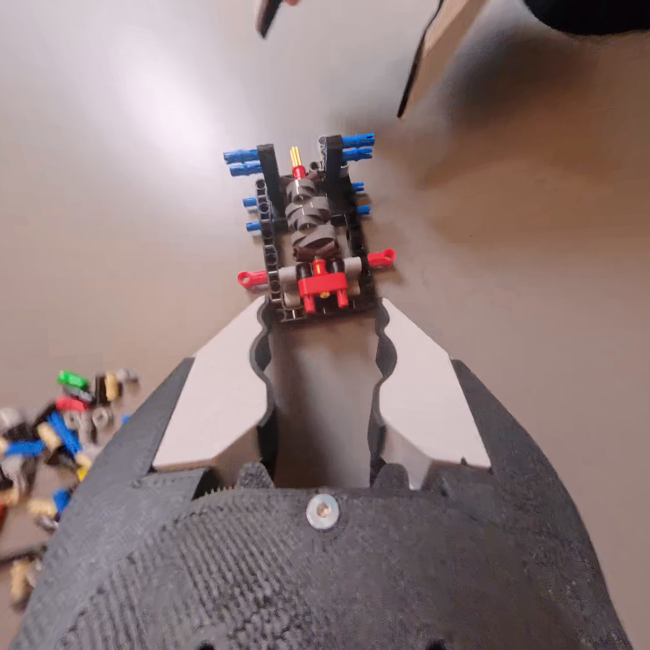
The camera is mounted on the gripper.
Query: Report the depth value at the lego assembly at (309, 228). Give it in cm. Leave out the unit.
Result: 13.2
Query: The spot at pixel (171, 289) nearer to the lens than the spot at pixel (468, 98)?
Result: Yep.
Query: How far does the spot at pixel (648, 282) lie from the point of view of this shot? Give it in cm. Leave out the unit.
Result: 16.2
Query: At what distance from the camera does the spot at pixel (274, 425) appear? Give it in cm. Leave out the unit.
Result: 7.8
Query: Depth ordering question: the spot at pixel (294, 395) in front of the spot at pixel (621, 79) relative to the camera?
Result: Yep.
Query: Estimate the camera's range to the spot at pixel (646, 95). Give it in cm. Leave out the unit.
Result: 18.5
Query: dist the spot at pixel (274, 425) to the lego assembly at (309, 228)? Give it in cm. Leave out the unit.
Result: 9.3
